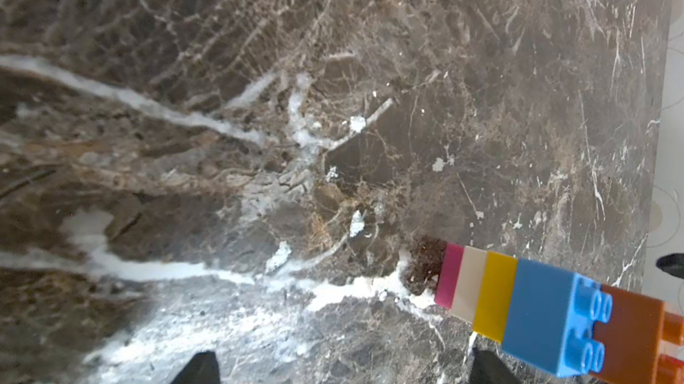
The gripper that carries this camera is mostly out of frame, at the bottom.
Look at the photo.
Q: What's the straight-line gap from fingertip to the yellow block @ 494,293?
(1) 0.046 meters (2) 0.083 meters (3) 0.014 meters (4) 0.026 meters
A: (2) 0.083 meters
Q: How far must the fingertips go to be at the end blue brick @ 559,303?
(1) 0.025 meters (2) 0.079 meters (3) 0.045 meters
A: (2) 0.079 meters
